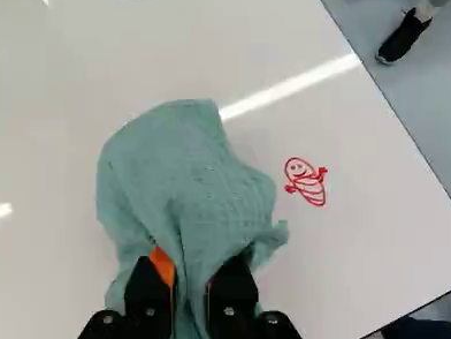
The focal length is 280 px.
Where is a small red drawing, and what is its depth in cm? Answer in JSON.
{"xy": [306, 180], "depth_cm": 29.7}
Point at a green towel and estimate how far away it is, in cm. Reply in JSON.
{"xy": [175, 191], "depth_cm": 13.4}
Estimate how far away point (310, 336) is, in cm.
27.1
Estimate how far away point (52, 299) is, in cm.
28.6
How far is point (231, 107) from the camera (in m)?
0.316
